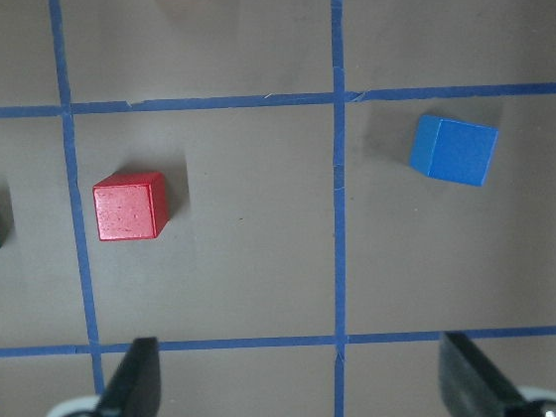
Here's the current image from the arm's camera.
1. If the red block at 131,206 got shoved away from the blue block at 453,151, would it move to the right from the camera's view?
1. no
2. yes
1.
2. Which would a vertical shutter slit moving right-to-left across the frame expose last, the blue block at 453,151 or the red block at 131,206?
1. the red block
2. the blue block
1.
